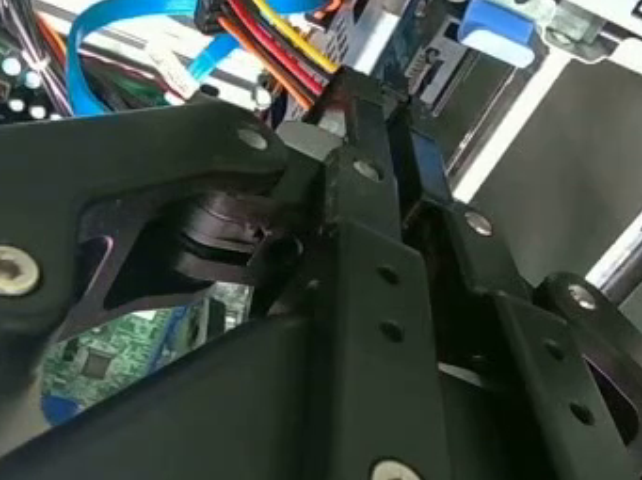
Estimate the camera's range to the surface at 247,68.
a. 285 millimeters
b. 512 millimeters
a.
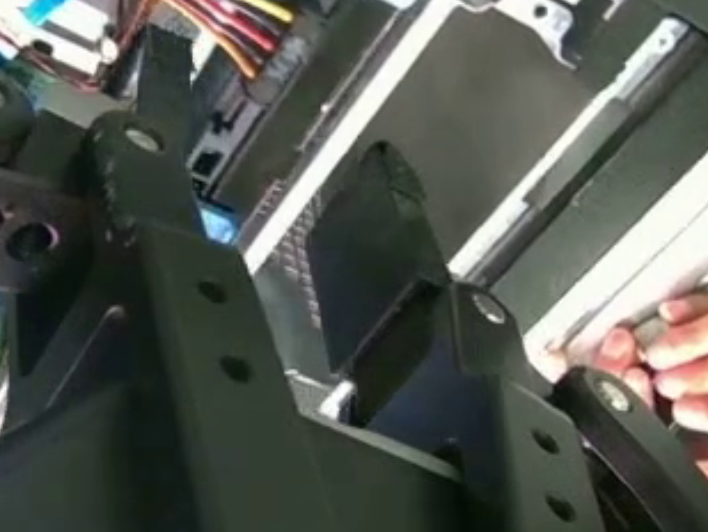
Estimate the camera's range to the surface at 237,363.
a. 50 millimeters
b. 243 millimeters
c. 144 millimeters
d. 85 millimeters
d.
